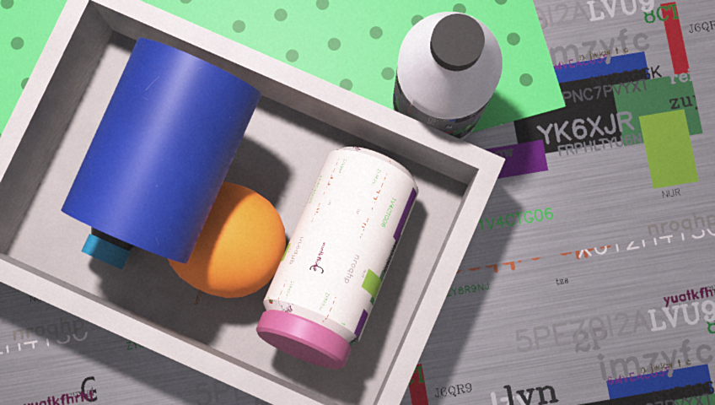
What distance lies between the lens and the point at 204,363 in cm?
70.0

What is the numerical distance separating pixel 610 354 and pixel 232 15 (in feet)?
1.171

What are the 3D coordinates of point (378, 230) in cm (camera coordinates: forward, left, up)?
(71.4, -1.3, -1.8)

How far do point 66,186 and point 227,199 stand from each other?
142 mm

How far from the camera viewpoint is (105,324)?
0.703 meters

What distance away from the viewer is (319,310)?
690 mm

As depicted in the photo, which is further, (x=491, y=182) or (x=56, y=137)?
(x=56, y=137)

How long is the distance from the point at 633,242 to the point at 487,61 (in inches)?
8.04

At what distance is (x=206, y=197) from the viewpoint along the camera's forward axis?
66.0 centimetres

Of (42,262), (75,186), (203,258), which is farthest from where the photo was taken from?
(42,262)

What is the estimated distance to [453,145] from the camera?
71.7cm

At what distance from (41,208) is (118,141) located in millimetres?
172

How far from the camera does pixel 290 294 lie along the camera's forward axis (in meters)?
0.696

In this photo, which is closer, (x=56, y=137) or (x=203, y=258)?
(x=203, y=258)

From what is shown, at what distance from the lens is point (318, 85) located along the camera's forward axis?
0.722 m

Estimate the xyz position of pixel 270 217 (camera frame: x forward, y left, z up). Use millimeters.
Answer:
(723, 56, -9)

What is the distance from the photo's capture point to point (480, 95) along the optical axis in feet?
2.203
